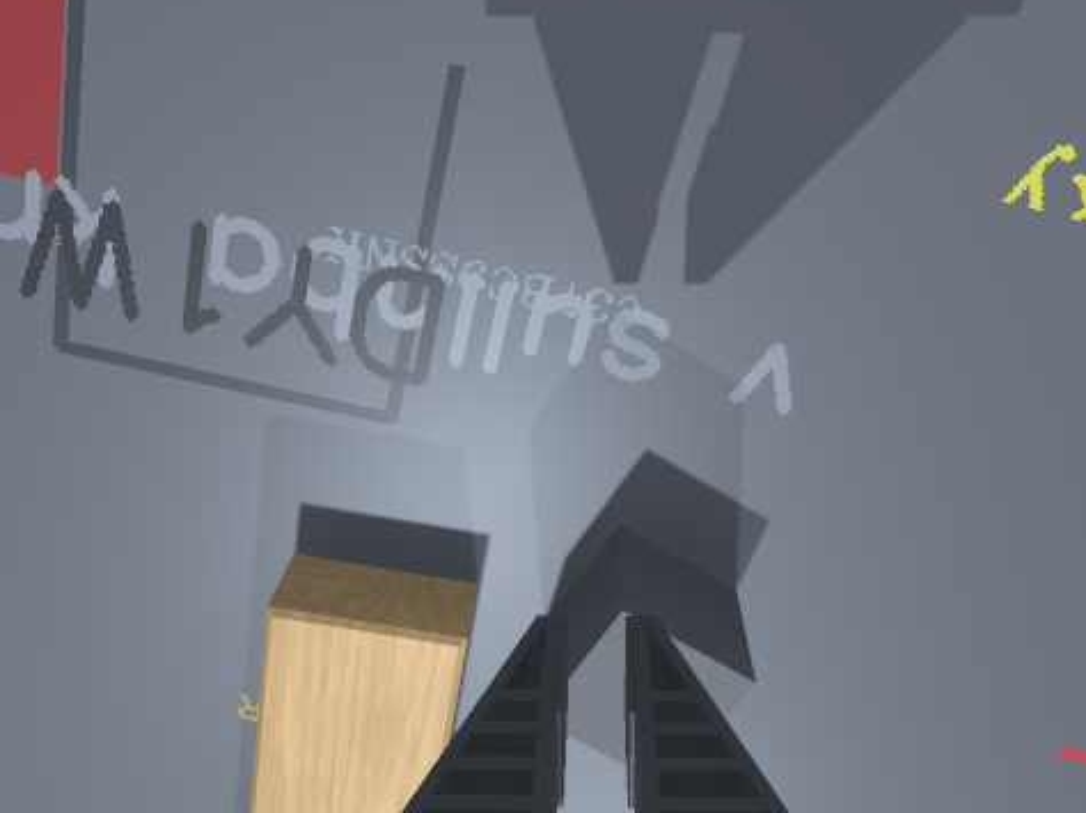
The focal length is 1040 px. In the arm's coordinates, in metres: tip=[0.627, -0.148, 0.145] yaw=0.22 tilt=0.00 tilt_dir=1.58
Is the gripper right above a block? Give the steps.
Block: pixel (681, 608)
Where the gripper would land: (596, 445)
Offset right in the picture: about 0.017 m
Offset up in the picture: about -0.028 m
Picture right, in the arm's axes = (cos(yaw), sin(yaw)) = (cos(0.22), sin(0.22)) = (0.976, 0.218)
Picture up, in the arm's axes = (-sin(yaw), cos(yaw)) = (-0.218, 0.976)
Move = offset right * picture right + offset up * picture up = 0.017 * (0.976, 0.218) + (-0.028) * (-0.218, 0.976) = (0.023, -0.024) m
New position = tip + move = (0.627, -0.148) + (0.023, -0.024) = (0.650, -0.172) m
Length of the move = sqrt(0.023^2 + (-0.024)^2) = 0.033 m
Lined up (within 0.02 m)? 0.033 >= 0.02, so no
